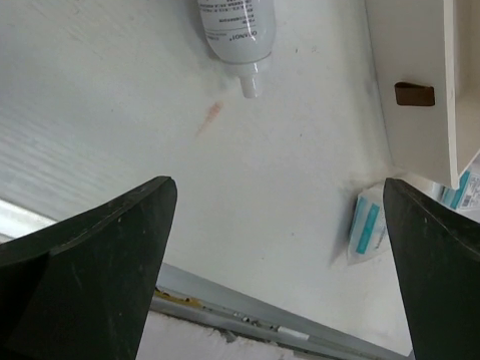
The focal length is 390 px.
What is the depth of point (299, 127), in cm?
34.1
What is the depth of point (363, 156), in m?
0.42
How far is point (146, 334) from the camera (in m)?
0.29
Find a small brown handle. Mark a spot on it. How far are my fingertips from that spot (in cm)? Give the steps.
Where the fingertips would meet: at (277, 185), depth: about 14.9 cm
Small brown handle: at (410, 94), depth: about 36.6 cm
Forward = object depth - fingertip depth = 36.6 - 14.9 = 21.7 cm
Right of the fingertips: about 11.5 cm
Down from the fingertips: about -6.0 cm
Straight-line distance = sqrt(forward^2 + right^2 + down^2) = sqrt(21.7^2 + 11.5^2 + (-6.0)^2) = 25.3 cm
